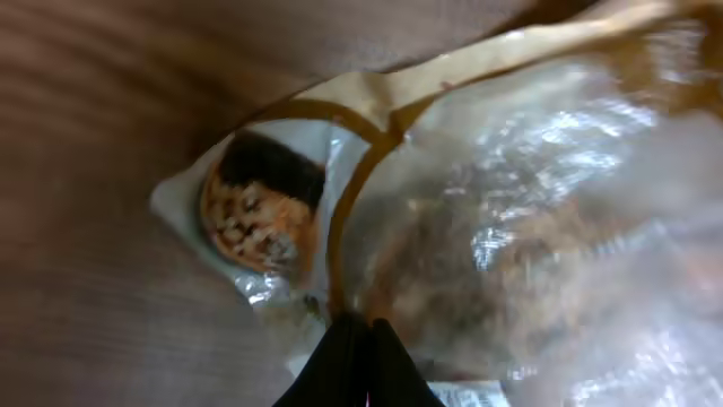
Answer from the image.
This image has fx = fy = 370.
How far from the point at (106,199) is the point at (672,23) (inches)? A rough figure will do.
7 inches
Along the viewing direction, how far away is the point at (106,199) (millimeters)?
98 millimeters
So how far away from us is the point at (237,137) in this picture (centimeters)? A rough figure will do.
10 centimeters
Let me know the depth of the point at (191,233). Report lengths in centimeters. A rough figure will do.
10 centimeters
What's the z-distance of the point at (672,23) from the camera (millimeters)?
114 millimeters
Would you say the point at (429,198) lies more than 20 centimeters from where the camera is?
no
